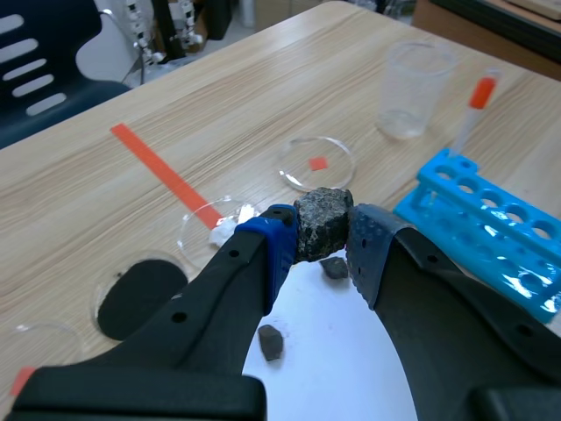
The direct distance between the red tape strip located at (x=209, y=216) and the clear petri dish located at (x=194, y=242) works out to 35 mm.
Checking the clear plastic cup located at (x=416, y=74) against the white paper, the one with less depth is the white paper.
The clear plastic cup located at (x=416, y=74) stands 95 mm high.
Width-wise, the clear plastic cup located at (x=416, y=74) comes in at 69 mm.
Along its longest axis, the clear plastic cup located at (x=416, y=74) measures 117 mm.
